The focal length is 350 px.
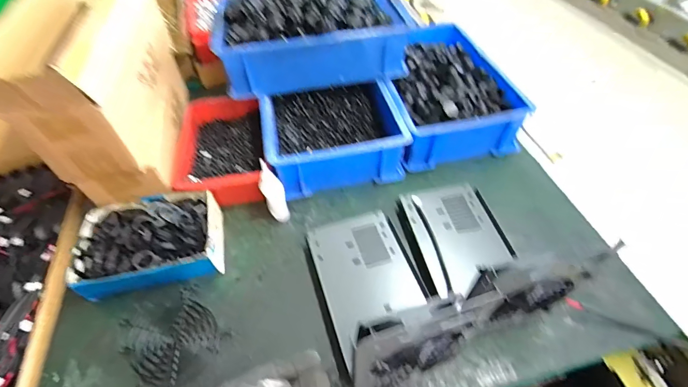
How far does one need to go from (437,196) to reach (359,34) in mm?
259

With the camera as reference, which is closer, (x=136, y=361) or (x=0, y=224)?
(x=136, y=361)

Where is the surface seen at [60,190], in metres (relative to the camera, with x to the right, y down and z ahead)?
(-0.442, -0.005, 0.546)

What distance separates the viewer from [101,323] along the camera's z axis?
0.41 m

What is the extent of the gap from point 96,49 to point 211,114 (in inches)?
8.98

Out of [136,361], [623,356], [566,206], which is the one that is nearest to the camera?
[136,361]

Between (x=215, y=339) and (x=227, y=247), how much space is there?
121mm

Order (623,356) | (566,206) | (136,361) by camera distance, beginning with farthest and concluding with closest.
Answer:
(566,206) > (623,356) > (136,361)

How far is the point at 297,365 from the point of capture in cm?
31.8

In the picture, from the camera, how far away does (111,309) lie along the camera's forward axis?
0.42m

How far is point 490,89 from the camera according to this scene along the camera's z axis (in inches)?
22.50

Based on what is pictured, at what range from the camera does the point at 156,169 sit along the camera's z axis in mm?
444

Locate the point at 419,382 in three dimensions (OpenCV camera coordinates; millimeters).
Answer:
(78, 194, 361)

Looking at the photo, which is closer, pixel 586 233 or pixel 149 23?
pixel 586 233

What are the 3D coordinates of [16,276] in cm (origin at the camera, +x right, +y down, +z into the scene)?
(-43.5, 11.0, 46.5)

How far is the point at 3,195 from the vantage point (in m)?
0.56

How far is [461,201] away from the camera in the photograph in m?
0.50

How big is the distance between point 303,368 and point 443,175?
1.154 feet

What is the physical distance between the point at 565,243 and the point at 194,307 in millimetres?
466

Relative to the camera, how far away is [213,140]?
0.57m

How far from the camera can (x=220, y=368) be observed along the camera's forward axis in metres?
0.37

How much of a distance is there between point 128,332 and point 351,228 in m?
0.29

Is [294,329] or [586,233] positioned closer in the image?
[294,329]
